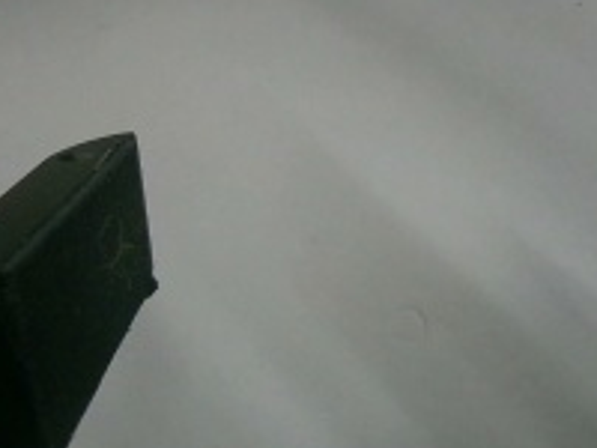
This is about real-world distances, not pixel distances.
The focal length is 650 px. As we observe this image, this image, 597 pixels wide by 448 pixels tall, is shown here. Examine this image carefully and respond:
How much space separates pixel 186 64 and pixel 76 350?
11.1 cm

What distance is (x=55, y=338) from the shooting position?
7.6cm

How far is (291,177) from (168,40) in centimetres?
6.0

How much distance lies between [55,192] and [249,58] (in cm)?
9.9

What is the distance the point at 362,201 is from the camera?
0.14 meters

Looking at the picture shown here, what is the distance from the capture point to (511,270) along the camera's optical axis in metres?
0.13

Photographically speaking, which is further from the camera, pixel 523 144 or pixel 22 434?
pixel 523 144

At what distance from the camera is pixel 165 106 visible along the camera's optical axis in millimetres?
171

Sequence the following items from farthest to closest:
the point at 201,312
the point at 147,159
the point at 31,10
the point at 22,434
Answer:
the point at 31,10 → the point at 147,159 → the point at 201,312 → the point at 22,434

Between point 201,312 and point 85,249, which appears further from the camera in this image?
point 201,312

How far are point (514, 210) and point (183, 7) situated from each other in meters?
0.11

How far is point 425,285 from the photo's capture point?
0.437 feet

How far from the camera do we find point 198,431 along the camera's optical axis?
0.435 ft

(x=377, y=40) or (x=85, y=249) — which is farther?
(x=377, y=40)

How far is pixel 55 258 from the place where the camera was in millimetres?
76

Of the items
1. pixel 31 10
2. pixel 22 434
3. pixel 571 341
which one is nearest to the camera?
pixel 22 434

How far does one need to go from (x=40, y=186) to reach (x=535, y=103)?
108 millimetres

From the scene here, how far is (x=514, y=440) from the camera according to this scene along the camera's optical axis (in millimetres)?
117

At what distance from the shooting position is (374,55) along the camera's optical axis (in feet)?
0.53

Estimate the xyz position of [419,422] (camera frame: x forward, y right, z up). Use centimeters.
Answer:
(12.2, 2.3, -3.7)

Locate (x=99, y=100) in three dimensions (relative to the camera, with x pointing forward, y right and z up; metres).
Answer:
(0.177, -0.053, 0.033)

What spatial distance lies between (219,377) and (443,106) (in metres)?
0.08

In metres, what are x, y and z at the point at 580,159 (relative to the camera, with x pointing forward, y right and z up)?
(0.136, 0.061, 0.014)
